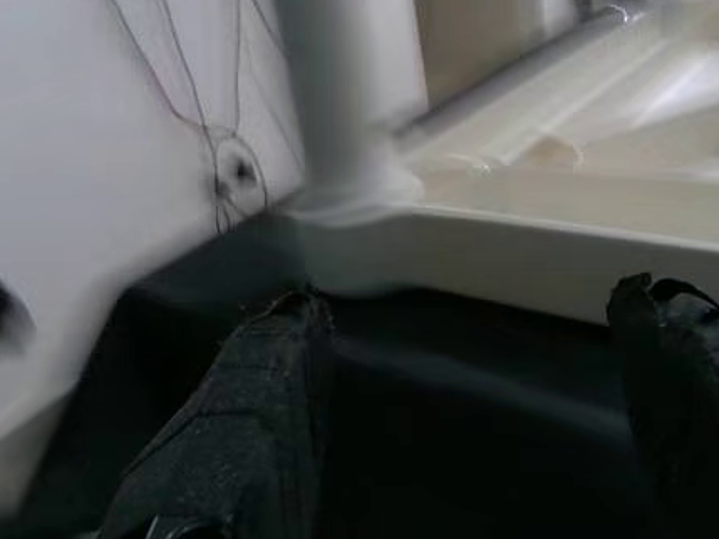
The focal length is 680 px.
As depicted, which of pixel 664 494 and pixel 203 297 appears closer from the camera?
pixel 664 494

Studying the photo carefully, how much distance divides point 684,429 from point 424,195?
8.92 inches

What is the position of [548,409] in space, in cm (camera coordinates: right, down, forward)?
(6.1, 4.5, 21.7)

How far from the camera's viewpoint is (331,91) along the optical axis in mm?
277

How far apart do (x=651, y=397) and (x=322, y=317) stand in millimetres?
47

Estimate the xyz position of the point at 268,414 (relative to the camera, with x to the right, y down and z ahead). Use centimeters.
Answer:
(-0.9, 1.5, 7.2)

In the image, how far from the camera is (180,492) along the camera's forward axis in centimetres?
6.4

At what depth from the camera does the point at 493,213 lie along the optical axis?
267 millimetres

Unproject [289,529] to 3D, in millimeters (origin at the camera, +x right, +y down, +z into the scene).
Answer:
(-7, 28, 75)

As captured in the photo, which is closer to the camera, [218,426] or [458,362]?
[218,426]

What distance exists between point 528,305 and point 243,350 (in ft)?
0.653

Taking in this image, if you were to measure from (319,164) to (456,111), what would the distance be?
134mm

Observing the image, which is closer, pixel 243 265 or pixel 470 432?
pixel 470 432

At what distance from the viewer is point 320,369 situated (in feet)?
0.317

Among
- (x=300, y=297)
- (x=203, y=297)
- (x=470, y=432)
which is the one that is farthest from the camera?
(x=203, y=297)

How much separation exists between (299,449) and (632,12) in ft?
2.102

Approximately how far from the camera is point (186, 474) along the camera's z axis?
0.066 m

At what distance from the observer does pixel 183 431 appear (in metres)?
0.072

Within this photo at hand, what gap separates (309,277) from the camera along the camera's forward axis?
31.6 cm

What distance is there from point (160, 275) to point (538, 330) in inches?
7.98

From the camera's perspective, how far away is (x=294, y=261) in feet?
1.120

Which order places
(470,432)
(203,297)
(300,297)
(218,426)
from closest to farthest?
(218,426) → (300,297) → (470,432) → (203,297)

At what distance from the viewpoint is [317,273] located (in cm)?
30.9
